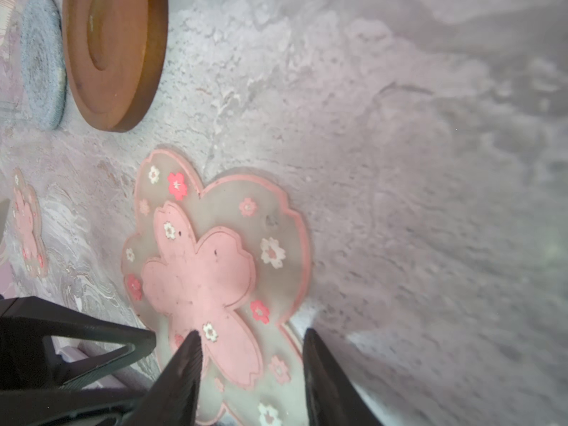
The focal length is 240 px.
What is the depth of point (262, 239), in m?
0.102
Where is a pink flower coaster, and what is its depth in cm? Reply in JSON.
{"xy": [26, 214], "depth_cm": 33.8}
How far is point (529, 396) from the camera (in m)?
0.060
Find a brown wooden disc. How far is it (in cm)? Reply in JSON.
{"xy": [114, 29], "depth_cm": 13.8}
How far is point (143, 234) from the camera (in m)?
0.162
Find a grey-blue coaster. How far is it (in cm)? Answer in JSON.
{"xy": [42, 64], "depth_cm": 21.5}
